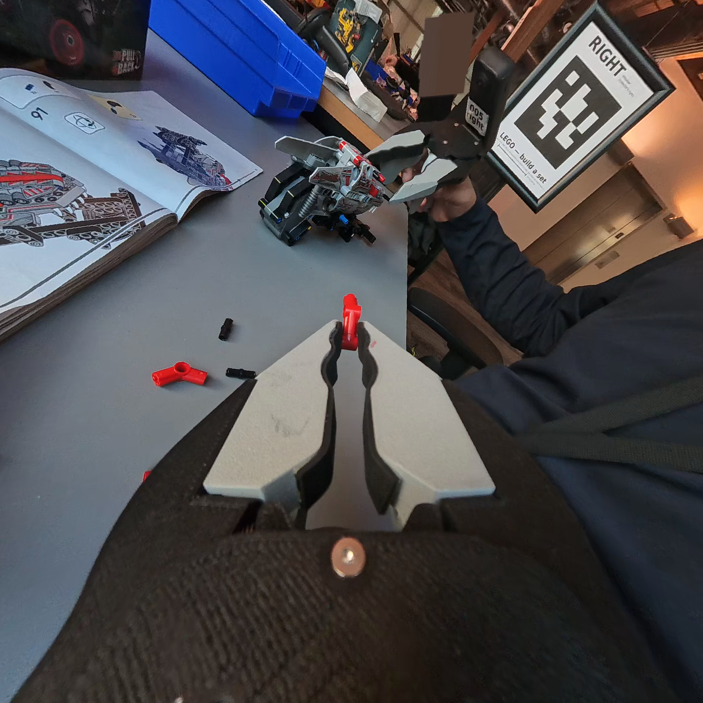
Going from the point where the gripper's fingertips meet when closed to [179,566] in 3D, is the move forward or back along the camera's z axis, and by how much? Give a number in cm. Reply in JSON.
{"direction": "back", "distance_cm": 10.3}

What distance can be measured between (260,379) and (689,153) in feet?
23.712

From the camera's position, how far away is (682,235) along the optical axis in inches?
196.33

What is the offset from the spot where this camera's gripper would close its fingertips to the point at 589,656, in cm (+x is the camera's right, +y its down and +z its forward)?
(3.3, 5.6, -11.2)

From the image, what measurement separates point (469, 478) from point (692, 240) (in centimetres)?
765.3

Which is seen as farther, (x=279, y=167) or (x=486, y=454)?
(x=279, y=167)

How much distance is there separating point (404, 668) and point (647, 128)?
7.091 metres

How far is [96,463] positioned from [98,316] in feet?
0.248

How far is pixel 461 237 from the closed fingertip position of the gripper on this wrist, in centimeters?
39.0

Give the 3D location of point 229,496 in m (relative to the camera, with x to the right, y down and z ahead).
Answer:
(-0.026, 0.031, 0.063)

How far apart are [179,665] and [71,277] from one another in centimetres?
16.7

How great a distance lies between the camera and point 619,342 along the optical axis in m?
0.262

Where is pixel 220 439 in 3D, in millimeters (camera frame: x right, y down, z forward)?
(-33, 22, 75)

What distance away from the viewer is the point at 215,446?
0.241ft

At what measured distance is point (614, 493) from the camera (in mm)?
193

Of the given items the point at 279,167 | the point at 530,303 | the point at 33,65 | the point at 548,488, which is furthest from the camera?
the point at 530,303

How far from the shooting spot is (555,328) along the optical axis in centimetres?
43.0

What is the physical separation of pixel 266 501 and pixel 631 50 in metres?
1.033

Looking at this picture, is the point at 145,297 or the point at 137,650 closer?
the point at 137,650

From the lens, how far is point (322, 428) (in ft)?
0.257

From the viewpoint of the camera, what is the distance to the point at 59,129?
0.192 metres

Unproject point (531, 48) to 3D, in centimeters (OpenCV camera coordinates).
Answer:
(293.7, -493.5, 480.4)

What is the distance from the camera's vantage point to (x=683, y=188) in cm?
462.5

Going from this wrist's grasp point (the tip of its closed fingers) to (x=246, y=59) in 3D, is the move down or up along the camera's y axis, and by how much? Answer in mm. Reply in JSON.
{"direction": "up", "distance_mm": 390}

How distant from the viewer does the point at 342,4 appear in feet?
2.405

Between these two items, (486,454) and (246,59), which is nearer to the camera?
(486,454)

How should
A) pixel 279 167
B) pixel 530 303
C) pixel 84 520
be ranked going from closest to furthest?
pixel 84 520 → pixel 279 167 → pixel 530 303
